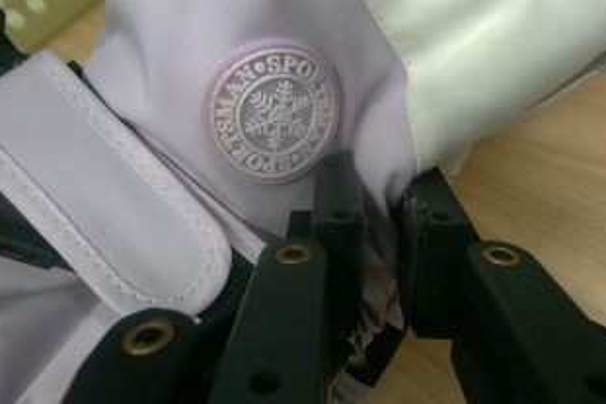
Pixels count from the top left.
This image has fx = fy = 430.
Can you estimate how wide the round badge actually is?
about 2.6 centimetres

